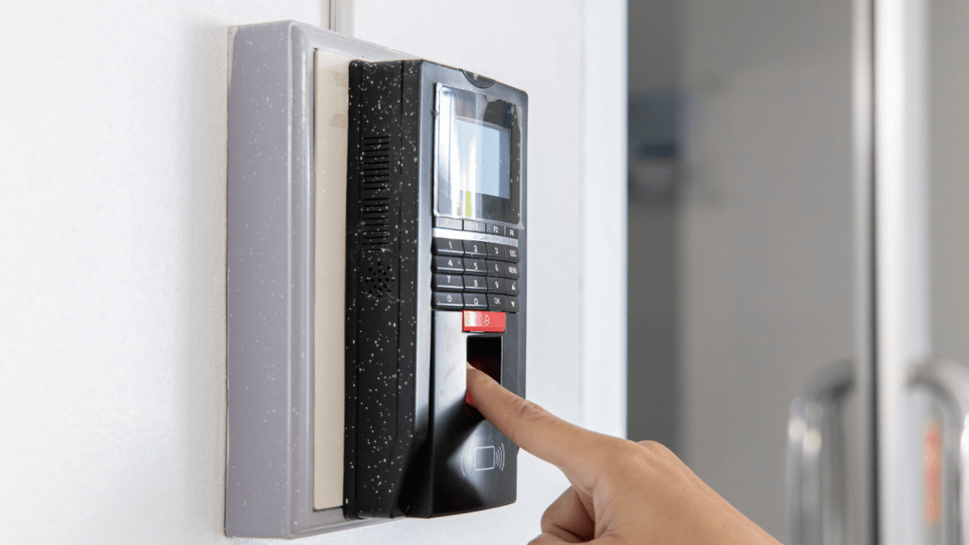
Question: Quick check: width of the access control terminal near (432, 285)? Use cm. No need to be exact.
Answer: about 7 cm

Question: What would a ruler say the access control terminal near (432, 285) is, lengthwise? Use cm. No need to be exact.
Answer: about 18 cm

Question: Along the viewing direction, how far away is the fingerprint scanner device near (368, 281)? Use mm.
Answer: about 471 mm

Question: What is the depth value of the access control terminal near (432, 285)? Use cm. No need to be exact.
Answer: about 47 cm

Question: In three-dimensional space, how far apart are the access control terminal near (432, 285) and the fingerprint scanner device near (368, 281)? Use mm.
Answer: about 26 mm

